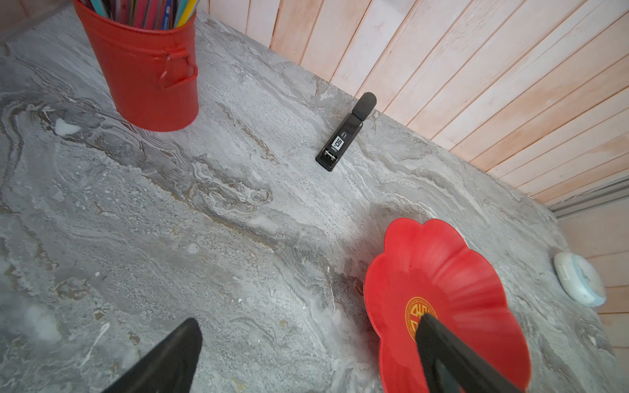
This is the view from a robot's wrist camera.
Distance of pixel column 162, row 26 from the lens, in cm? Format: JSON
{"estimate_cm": 19.6}
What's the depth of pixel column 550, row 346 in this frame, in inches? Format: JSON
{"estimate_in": 15.4}
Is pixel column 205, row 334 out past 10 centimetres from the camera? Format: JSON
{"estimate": true}
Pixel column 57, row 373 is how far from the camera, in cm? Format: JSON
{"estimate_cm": 16.3}
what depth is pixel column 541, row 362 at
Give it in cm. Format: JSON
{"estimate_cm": 36.5}
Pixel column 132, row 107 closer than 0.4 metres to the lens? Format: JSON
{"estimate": true}
